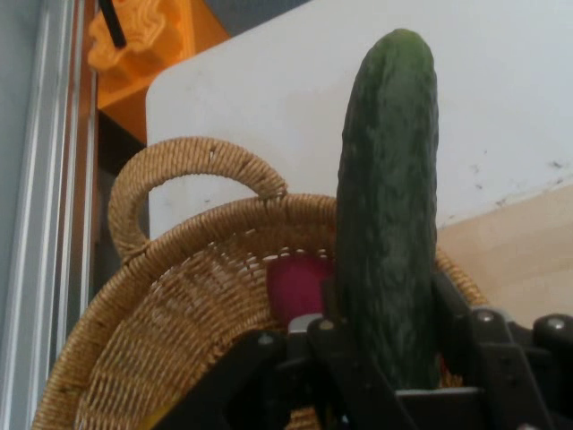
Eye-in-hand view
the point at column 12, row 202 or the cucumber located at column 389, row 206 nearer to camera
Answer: cucumber located at column 389, row 206
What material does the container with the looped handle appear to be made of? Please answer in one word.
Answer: Wicker
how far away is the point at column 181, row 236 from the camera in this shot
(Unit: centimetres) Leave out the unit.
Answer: 31.7
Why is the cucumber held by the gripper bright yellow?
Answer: The cucumber is not bright yellow; it is dark green.
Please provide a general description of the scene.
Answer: A black gripper is holding a dark green cucumber above a round woven basket with a looped handle. A rounded pinkish-red item is visible inside the basket, which rests near a white surface. An orange object and silvery metallic rails can be seen toward the left side of the view.
